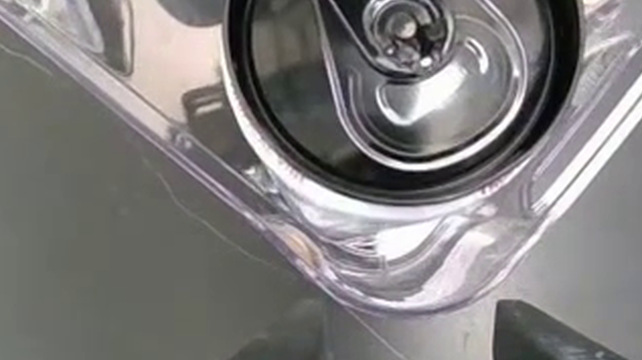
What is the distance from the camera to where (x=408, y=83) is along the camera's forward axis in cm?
10.0

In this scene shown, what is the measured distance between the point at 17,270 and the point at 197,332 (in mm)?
75

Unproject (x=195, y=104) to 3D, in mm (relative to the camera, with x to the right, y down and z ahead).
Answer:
(-50, -30, 265)

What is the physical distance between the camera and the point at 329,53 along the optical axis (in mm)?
101

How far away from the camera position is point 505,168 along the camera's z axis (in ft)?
0.32

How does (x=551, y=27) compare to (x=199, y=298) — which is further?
(x=199, y=298)

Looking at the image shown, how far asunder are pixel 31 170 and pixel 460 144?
0.700ft

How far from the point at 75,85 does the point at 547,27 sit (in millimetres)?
214

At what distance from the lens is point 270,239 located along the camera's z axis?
0.844 ft

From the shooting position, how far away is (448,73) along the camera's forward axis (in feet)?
0.33

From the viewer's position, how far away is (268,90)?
0.333 feet

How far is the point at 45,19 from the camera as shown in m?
0.27

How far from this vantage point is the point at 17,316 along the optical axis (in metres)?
0.26

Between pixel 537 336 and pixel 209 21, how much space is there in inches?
8.50

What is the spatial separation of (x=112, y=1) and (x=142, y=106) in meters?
0.04

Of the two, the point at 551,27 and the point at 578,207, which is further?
the point at 578,207

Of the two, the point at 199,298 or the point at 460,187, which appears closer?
the point at 460,187

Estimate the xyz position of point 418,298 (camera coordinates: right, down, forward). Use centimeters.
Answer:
(3.7, 4.5, 24.3)

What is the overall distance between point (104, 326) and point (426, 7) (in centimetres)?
20.2

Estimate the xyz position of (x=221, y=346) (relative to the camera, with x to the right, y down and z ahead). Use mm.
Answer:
(-38, 65, 252)

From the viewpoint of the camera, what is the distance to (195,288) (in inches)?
10.06
